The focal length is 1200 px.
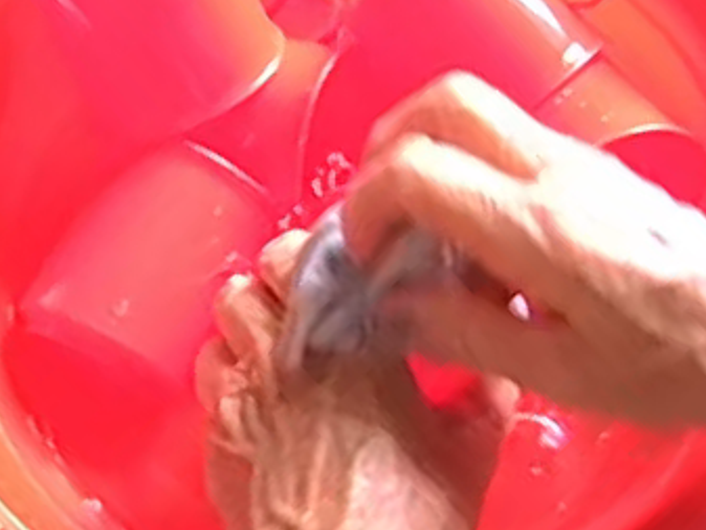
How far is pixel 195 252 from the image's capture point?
1.369ft

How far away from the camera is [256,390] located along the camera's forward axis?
343 mm

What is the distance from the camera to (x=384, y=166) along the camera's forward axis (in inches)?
12.04

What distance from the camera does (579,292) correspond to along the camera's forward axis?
0.950 ft

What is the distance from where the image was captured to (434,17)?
42.5cm

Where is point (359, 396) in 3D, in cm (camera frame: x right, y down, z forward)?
(0.2, 3.5, 32.4)

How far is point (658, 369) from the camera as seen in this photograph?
29.0 centimetres

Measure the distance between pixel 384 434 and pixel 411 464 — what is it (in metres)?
0.01

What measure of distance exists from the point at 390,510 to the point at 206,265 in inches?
5.55

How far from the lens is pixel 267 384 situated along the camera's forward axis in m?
0.34

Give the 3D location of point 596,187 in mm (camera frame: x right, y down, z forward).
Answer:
(63, -20, 307)

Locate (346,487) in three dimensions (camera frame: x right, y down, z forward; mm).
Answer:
(-1, 55, 309)

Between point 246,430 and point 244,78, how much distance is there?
0.15 metres

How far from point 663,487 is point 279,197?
0.17 metres

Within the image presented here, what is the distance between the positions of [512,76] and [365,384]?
0.14 m

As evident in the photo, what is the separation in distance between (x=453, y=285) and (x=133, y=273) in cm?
13.1

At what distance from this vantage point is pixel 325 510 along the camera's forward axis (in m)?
0.31

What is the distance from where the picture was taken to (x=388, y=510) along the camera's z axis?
0.31 metres
